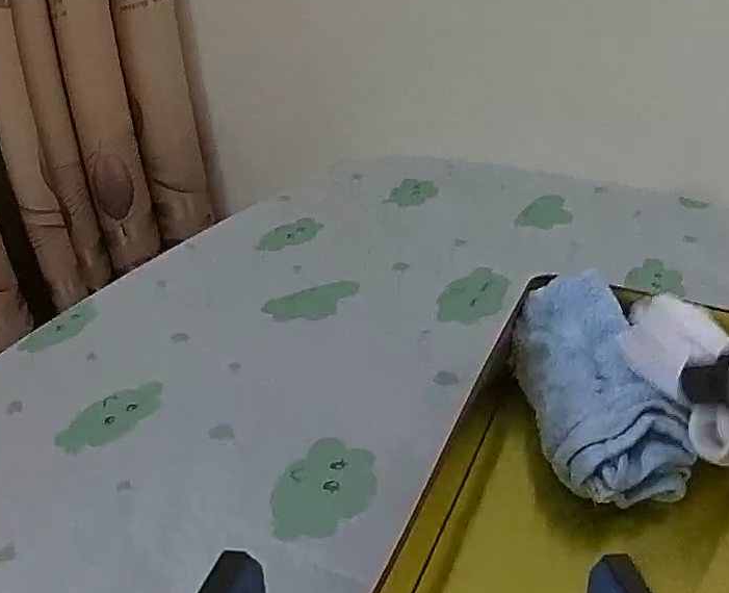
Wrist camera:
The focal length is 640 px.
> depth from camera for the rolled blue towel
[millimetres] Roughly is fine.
About 253 mm from the camera.
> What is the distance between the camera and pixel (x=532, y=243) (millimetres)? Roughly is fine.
Pixel (x=532, y=243) sits about 482 mm away.
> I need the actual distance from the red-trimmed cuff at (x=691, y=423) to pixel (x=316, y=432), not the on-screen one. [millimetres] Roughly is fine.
This photo doesn't show any red-trimmed cuff.
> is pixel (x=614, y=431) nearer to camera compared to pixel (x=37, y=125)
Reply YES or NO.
YES.
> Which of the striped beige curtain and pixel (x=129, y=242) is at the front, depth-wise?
Pretty sure it's the striped beige curtain.
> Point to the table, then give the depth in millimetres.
(x=186, y=421), 321 mm
